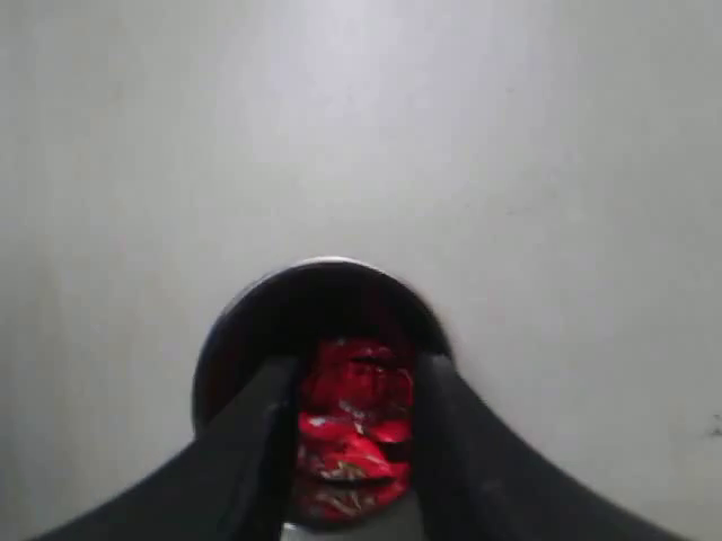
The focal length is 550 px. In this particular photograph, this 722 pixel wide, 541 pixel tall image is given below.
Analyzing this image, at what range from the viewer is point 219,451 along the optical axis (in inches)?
3.09

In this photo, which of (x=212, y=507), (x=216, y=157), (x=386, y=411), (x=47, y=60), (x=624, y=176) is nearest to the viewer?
(x=212, y=507)

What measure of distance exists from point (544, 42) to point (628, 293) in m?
0.107

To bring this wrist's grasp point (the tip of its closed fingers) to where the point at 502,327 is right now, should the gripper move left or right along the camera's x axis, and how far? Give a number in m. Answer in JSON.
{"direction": "right", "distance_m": 0.054}

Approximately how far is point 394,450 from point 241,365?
49mm

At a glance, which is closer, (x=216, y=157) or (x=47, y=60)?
(x=216, y=157)

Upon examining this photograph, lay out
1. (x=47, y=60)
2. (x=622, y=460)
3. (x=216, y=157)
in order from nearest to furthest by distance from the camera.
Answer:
(x=622, y=460), (x=216, y=157), (x=47, y=60)

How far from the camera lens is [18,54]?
28.0cm

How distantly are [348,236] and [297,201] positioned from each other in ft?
0.089

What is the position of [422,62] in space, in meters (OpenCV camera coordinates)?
(0.027, -0.079, 0.239)

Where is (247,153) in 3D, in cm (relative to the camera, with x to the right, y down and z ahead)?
(-4.9, -4.1, 24.4)

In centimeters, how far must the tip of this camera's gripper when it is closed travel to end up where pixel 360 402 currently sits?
4.7

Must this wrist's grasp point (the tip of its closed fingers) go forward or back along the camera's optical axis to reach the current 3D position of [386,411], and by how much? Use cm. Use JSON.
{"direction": "forward", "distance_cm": 4.1}

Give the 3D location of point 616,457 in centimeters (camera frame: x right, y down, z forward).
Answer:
(8.8, 7.2, 19.3)

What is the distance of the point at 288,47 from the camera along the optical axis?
0.828 ft

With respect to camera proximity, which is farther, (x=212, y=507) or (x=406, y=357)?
(x=406, y=357)

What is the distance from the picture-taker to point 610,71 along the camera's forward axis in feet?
0.732

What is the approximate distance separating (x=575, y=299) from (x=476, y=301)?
0.117ft

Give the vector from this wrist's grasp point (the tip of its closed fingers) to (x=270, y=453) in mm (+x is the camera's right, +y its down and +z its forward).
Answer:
(-13, 0, -35)

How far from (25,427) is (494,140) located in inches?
8.91

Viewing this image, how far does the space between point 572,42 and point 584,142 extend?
0.145ft

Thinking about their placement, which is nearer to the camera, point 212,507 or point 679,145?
point 212,507

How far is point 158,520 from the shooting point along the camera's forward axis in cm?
6.1

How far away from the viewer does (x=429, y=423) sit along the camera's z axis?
99 mm

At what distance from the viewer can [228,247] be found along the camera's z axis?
0.235m

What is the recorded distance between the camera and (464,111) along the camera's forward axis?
0.230 metres

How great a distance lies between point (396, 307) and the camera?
5.96 inches
